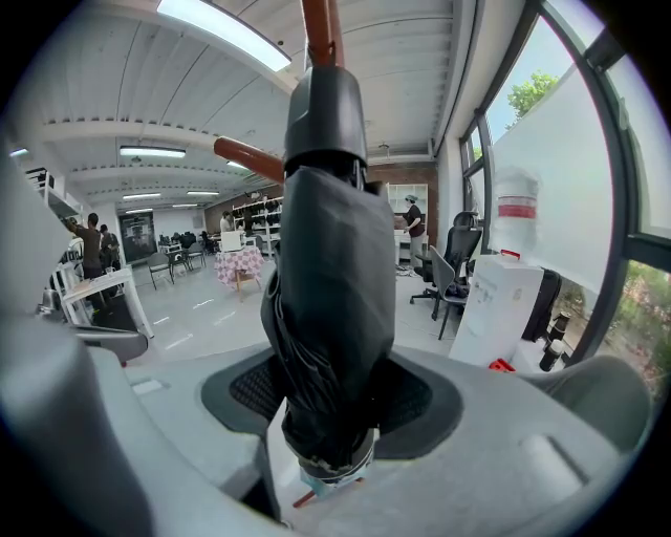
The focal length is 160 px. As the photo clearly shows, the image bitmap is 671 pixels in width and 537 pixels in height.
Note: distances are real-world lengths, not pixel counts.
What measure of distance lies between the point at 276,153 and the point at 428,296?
14.364 feet

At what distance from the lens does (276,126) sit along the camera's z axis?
7.328 feet

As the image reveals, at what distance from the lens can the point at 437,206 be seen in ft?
10.443

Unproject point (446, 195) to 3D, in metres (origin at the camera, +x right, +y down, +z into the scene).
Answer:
(2.173, -1.329, 2.511)

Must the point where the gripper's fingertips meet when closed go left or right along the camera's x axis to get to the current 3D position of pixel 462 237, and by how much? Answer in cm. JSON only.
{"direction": "right", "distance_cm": 128.4}

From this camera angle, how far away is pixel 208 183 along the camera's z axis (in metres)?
4.363

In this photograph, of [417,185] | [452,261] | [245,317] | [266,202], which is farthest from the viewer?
[266,202]

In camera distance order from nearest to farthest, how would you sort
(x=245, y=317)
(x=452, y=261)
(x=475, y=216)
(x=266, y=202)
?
(x=475, y=216) < (x=452, y=261) < (x=245, y=317) < (x=266, y=202)

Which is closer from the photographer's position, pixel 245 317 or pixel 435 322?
pixel 435 322

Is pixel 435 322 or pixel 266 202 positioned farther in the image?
pixel 266 202

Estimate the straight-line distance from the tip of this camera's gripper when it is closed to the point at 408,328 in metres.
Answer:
1.634

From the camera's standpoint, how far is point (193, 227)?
4.770m

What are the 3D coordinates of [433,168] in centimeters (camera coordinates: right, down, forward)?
(235.9, -226.0, 299.6)

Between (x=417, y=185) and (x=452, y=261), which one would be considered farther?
(x=417, y=185)

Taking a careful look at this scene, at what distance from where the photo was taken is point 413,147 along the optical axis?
298.8cm

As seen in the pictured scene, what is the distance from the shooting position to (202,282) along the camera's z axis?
9.255 ft

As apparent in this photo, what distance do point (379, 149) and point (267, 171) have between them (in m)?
4.361

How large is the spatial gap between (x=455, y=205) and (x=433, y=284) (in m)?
1.647

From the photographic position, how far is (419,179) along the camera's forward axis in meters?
3.189

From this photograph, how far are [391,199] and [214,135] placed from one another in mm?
3993

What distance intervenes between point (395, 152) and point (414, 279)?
3105 millimetres

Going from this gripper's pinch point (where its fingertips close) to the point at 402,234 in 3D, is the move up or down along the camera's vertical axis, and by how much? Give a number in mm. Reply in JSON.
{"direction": "up", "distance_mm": 740}

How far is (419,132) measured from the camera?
2.356 metres

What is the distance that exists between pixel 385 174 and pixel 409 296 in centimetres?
301.3

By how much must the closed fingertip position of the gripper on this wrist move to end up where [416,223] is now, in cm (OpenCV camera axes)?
(162.3, -84.3, 267.4)

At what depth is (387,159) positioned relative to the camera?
3.185 metres

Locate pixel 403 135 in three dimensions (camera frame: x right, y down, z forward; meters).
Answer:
(1.455, -2.662, 2.570)
